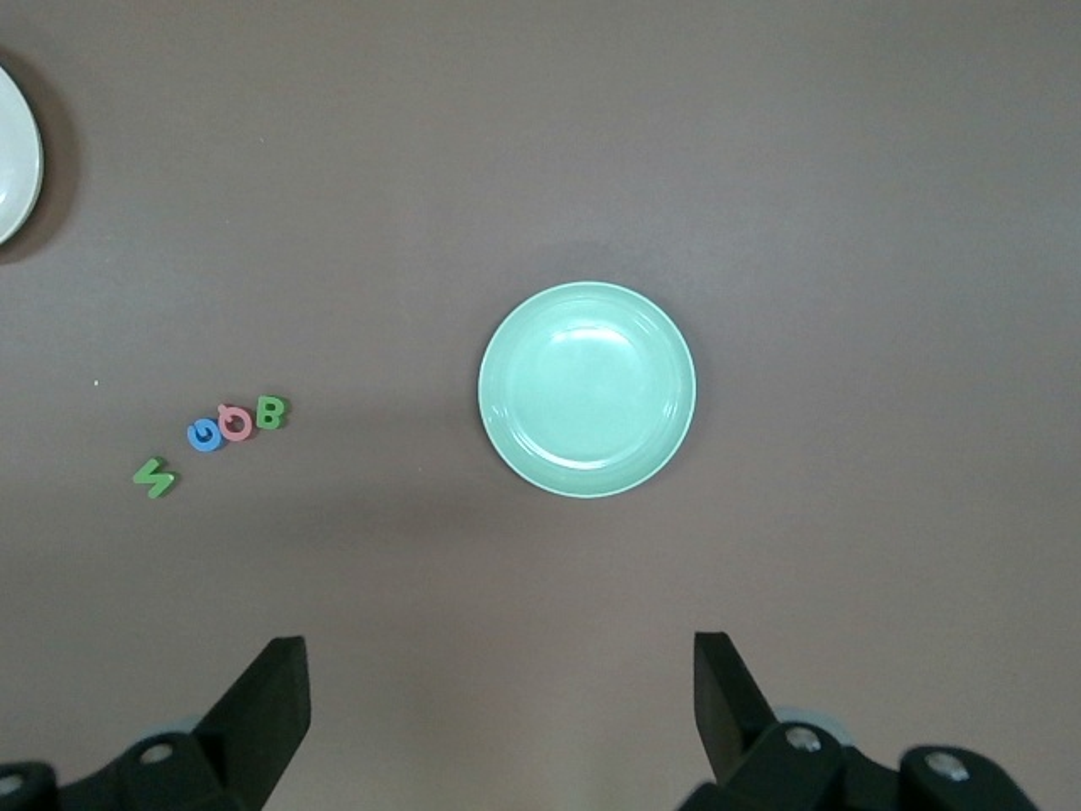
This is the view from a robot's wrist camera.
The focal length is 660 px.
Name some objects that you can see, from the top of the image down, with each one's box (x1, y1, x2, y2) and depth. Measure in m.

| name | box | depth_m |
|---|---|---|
| mint green plate | [478, 282, 696, 498] | 0.616 |
| green letter | [257, 395, 289, 429] | 0.616 |

